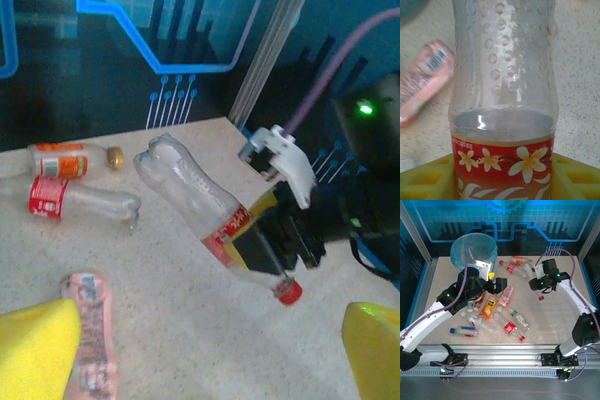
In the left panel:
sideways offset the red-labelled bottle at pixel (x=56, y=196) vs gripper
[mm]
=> left: 229 millimeters
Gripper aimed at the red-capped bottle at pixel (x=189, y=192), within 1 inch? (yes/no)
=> no
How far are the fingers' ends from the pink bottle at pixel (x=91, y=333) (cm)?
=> 32.2 centimeters
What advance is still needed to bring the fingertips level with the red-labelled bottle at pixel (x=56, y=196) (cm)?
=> 35.7 centimeters
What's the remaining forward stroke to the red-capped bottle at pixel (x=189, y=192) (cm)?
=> 25.4 centimeters
